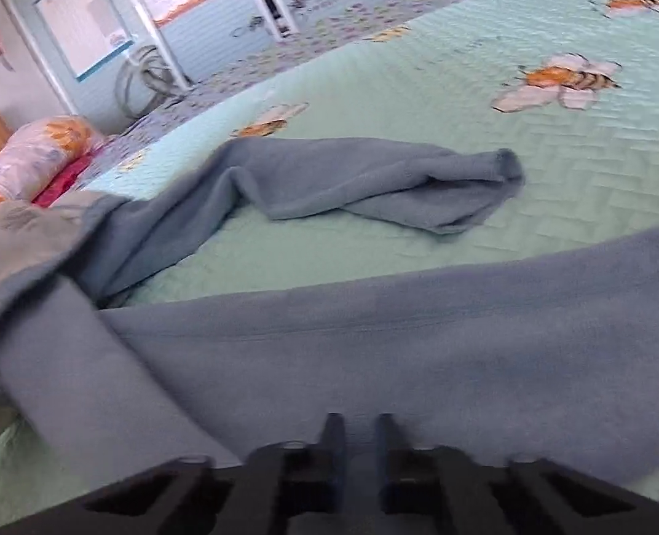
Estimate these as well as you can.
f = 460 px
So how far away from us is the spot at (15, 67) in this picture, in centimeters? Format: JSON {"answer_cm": 190.3}
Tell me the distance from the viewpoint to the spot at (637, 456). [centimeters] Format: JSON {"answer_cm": 9.7}
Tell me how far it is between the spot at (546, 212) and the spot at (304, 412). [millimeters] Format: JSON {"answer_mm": 154}
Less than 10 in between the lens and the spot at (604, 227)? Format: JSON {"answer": true}
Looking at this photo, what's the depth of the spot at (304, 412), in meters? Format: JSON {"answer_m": 0.155}
